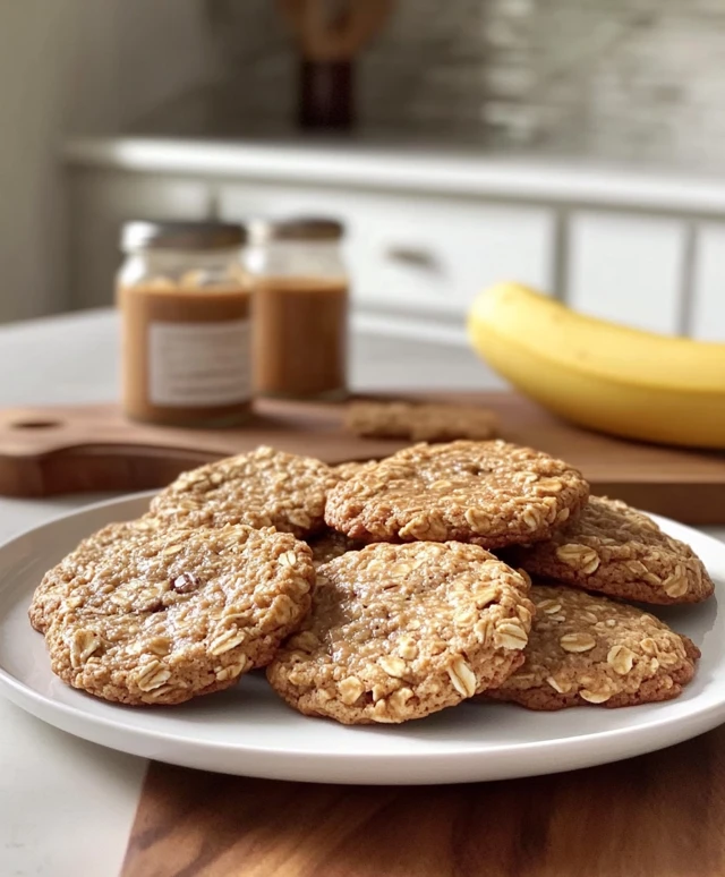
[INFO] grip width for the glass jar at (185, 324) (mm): 61
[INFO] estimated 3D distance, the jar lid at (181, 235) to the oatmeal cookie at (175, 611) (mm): 311
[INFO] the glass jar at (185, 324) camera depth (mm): 899
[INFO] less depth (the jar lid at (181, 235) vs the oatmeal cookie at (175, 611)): oatmeal cookie
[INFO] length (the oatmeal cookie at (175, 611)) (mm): 89
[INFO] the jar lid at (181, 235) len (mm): 58
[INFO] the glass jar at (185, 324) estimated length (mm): 95
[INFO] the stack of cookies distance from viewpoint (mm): 627
